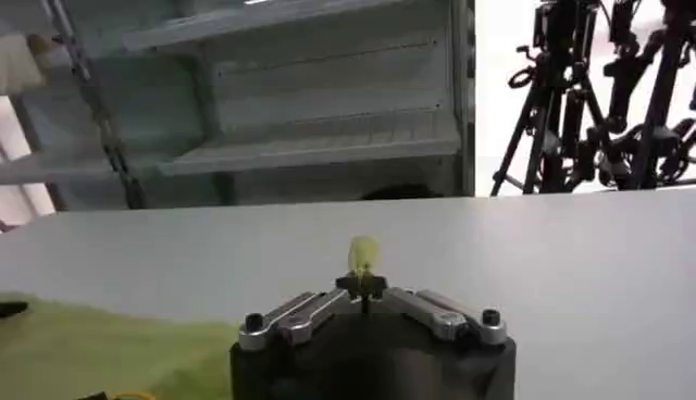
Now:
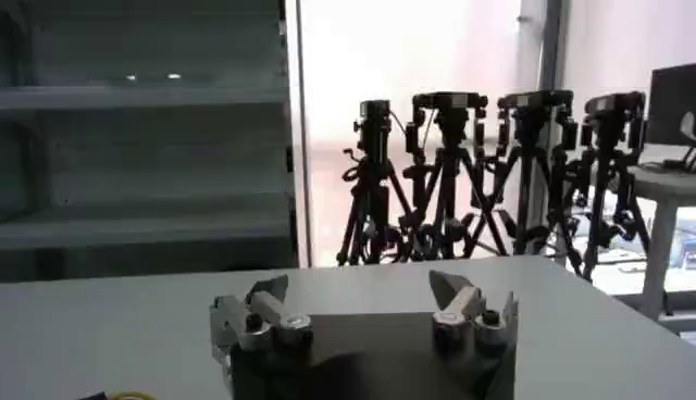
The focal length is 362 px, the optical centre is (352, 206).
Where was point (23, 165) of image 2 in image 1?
[195, 95]
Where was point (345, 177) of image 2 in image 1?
[511, 83]
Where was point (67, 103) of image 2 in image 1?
[231, 26]
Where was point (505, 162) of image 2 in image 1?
out of view
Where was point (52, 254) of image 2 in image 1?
[226, 176]
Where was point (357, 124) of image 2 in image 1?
[541, 11]
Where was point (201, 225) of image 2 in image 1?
[362, 145]
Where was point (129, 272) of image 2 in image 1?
[289, 192]
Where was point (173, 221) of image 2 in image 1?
[332, 142]
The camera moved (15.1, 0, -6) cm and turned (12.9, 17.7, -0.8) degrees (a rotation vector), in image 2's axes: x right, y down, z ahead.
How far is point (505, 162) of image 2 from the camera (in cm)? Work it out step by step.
Same point in image 1: out of view, so can't triangulate
Depth ~ 132.7 cm
